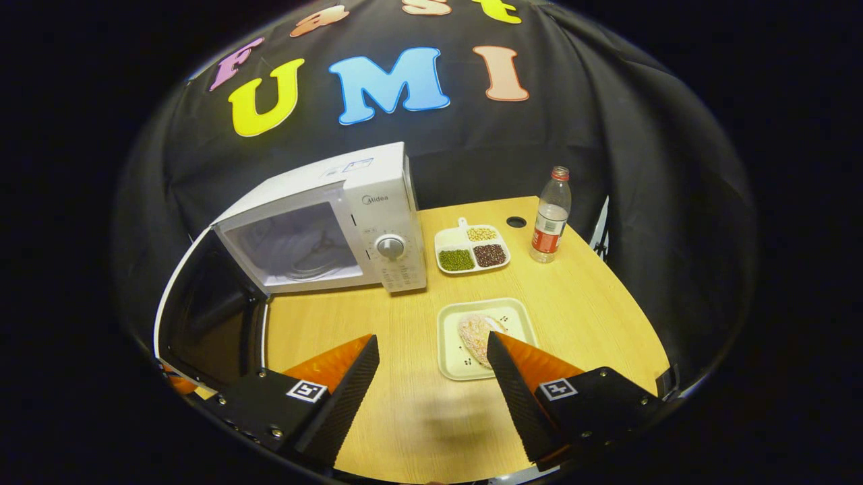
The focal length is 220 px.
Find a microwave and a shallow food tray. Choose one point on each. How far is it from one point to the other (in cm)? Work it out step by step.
Microwave: pixel (321, 231), depth ≈ 54.0 cm
Shallow food tray: pixel (450, 238), depth ≈ 52.1 cm
Gap across the image ≈ 35.2 cm
Depth gap = 54.0 − 52.1 = 1.9 cm
Distance = √(gap across the image² + depth gap²) = √(35.2² + 1.9²) = 35.3 cm
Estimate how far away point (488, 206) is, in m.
0.639
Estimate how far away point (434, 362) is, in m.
0.295
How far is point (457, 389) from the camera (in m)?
0.251
